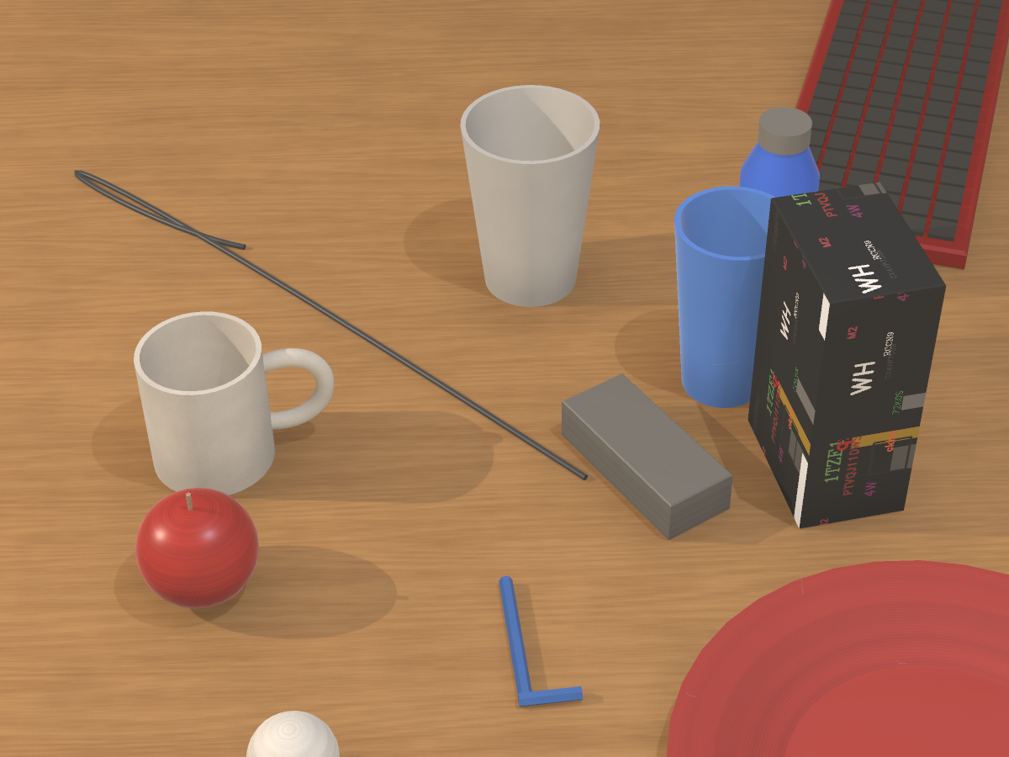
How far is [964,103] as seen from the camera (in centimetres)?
126.1

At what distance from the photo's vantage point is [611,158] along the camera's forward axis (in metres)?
1.247

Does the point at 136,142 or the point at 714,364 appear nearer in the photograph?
the point at 714,364

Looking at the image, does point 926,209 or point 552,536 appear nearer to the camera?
point 552,536

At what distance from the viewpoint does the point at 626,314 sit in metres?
1.126

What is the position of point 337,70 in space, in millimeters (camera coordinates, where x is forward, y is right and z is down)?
(1332, -119, -220)

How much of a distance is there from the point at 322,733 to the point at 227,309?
1.179ft

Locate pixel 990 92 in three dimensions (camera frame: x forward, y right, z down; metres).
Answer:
(1.276, 0.333, -0.196)

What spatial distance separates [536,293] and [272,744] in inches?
14.86

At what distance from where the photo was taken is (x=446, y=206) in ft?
3.966

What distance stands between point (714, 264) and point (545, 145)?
0.602 feet

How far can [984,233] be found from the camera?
1.181 m

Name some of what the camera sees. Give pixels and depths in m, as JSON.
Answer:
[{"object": "mug", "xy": [222, 417], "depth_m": 0.978}]

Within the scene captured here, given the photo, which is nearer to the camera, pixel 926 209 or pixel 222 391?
pixel 222 391

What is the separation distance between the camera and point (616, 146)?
49.48 inches

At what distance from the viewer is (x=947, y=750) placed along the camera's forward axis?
0.879 metres

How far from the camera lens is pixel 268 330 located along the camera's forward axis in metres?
1.119

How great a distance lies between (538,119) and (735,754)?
0.422 meters
